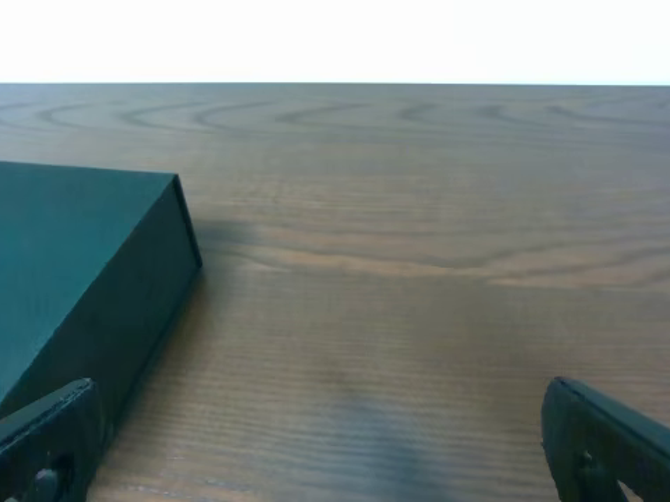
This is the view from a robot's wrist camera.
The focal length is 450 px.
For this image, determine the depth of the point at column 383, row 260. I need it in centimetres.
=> 33.8
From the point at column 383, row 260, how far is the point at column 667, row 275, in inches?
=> 7.7
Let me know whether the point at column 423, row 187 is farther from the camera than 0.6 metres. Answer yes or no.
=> no
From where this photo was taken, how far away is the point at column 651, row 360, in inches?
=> 10.7
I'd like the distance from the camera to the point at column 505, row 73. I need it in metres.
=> 0.564
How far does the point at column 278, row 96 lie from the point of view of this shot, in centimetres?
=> 55.6
